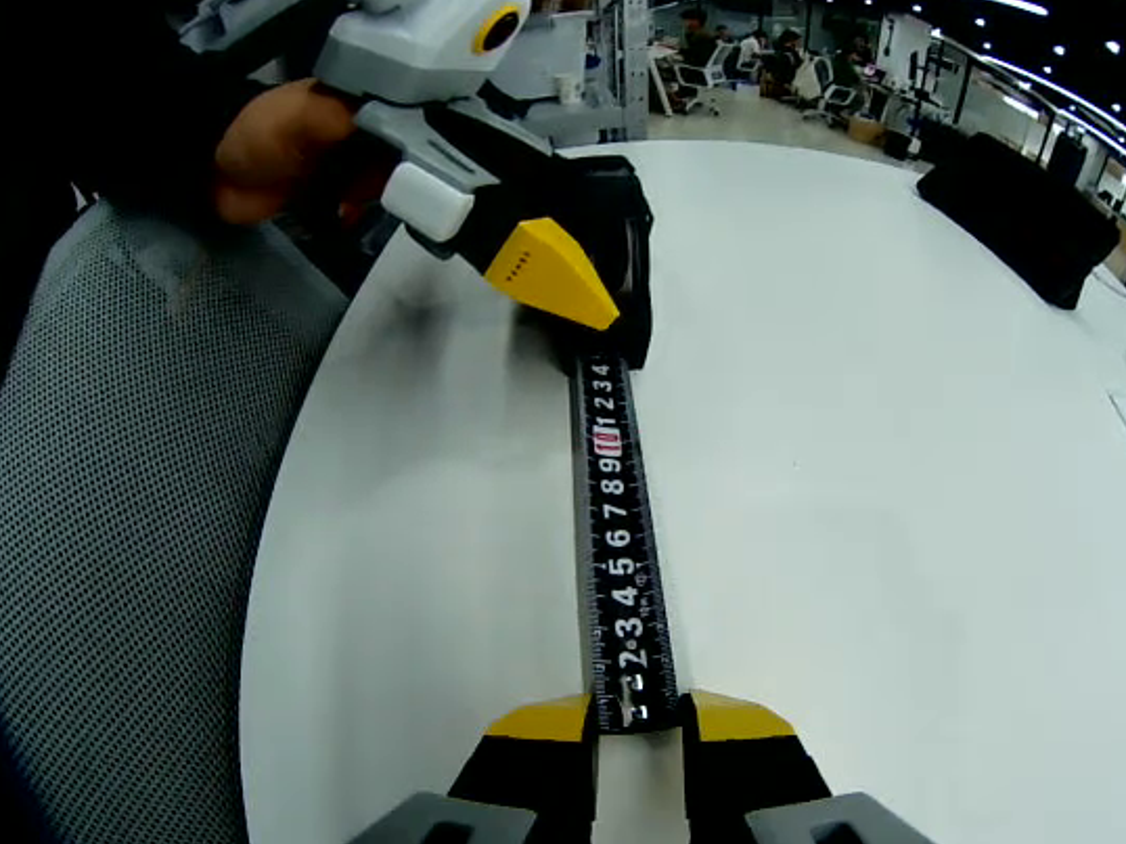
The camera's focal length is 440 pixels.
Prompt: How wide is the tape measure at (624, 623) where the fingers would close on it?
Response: I'd put it at 0.9 inches.

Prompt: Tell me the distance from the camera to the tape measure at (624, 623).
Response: Estimated at 4.9 inches.

